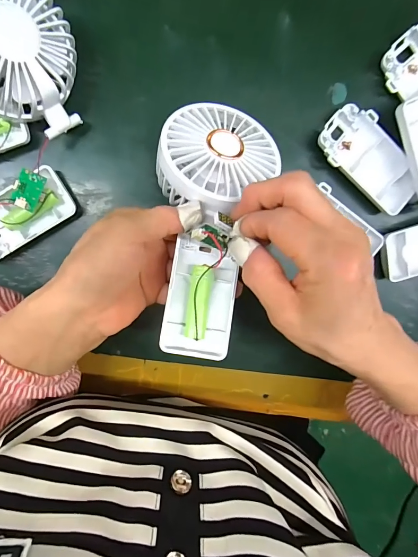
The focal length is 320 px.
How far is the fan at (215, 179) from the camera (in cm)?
21.4
